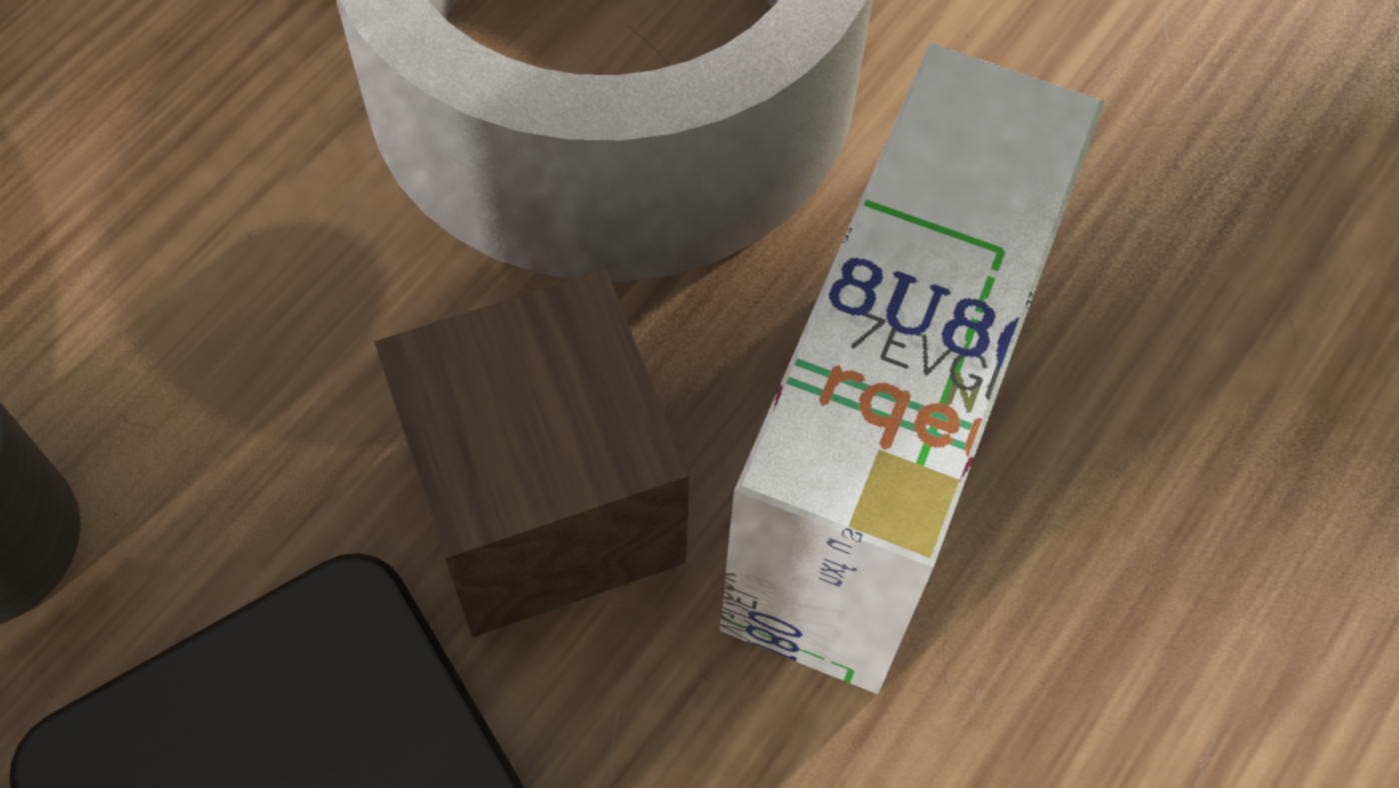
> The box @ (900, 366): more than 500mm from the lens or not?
No
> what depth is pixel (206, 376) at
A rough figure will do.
309mm
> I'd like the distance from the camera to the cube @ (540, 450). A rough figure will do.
260mm
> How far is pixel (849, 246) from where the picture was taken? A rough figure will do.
248mm
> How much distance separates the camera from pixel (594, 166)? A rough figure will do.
284mm
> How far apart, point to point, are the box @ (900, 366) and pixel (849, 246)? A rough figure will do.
21mm
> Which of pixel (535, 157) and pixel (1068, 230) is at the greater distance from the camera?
Pixel (1068, 230)
